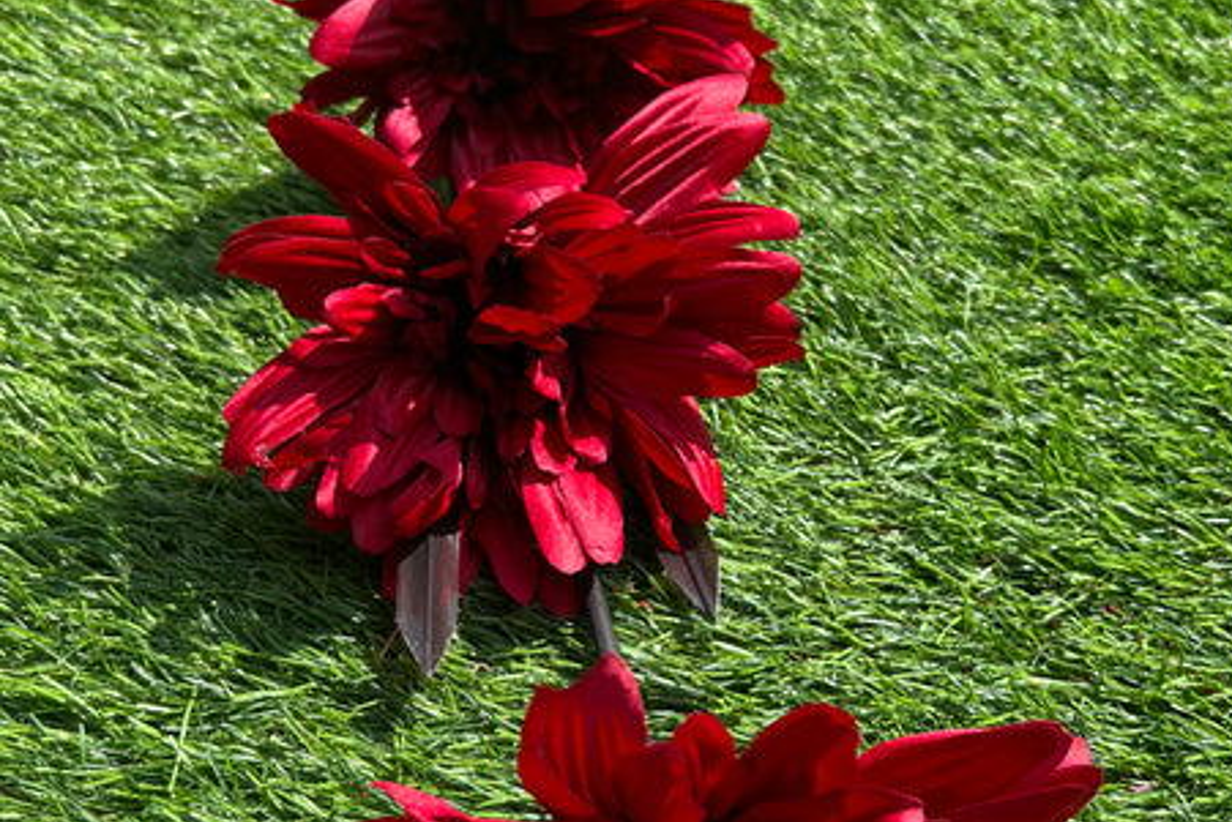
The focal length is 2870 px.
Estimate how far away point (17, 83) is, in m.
0.77
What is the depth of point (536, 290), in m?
0.56
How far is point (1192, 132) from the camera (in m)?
0.78
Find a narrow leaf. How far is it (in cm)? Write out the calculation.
Pixel: (427, 596)
Endpoints: (422, 673), (435, 528)
Apparent span = √((435 - 422)² + (673 - 528)²) = 146 px
Real span ≈ 3.0 cm
Depth = focal length · real span / apparent span = 2870 · 3.0 / 146 = 59.0 cm
